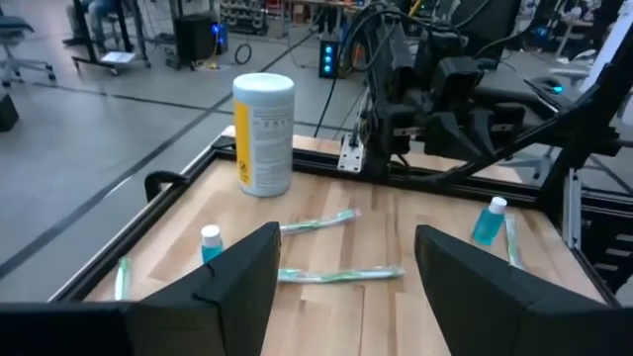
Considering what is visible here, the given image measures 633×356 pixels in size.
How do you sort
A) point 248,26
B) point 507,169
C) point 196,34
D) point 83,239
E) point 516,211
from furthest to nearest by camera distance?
point 248,26
point 196,34
point 83,239
point 507,169
point 516,211

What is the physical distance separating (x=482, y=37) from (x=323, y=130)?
1.946 meters

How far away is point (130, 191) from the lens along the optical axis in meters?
1.988

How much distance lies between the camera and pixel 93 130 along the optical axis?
2.601 metres

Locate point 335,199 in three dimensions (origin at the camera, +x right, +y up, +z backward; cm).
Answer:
(3.3, -3.6, -64.2)

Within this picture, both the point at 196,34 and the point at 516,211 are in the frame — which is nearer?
the point at 516,211

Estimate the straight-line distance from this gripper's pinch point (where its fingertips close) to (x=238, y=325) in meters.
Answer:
0.051

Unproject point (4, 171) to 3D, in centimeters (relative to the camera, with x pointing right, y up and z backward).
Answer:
(-202.5, 6.3, -204.1)

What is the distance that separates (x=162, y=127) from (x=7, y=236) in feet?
4.527

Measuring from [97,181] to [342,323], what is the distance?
2.185 meters

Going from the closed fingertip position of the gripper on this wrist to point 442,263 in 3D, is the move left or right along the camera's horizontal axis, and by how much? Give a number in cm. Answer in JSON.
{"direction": "right", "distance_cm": 2.4}

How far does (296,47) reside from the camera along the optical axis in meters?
5.208

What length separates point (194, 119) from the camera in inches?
115.16

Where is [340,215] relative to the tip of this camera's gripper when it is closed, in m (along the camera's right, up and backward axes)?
(0.029, -0.043, -0.481)

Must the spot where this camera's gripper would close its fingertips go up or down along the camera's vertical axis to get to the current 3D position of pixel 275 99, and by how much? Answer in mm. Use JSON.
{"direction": "up", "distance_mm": 154}

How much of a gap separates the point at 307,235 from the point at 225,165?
0.916 feet

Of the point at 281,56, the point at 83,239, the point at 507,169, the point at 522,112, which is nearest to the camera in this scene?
the point at 522,112

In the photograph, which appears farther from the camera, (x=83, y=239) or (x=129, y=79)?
(x=129, y=79)

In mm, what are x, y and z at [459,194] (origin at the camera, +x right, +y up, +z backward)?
(297, -28, -678)

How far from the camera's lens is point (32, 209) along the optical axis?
5.841ft

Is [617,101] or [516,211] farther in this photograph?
[516,211]

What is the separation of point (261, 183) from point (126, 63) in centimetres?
431.6

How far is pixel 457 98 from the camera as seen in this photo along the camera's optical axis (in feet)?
1.374

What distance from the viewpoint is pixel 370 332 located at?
407 millimetres

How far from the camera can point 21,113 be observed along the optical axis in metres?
2.721

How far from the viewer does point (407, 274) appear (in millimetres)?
494

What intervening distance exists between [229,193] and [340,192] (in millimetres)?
222
